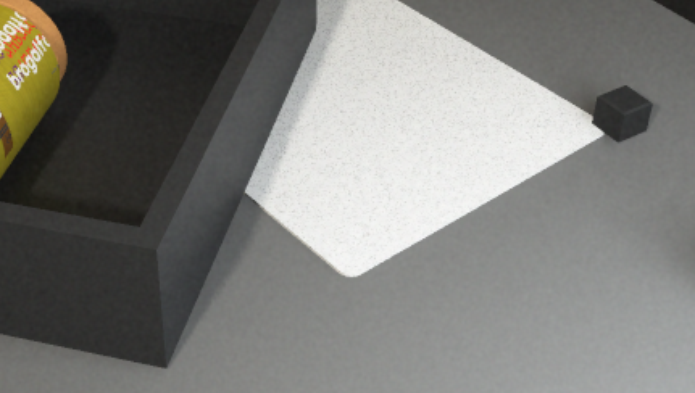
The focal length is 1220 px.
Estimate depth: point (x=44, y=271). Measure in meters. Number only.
0.538

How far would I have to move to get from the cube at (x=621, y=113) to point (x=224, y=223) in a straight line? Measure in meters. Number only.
0.232

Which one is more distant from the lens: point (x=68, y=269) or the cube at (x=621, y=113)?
cube at (x=621, y=113)

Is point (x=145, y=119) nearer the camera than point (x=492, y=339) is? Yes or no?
no

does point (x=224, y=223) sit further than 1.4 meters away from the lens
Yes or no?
no

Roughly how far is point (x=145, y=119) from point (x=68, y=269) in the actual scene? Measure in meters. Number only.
0.185

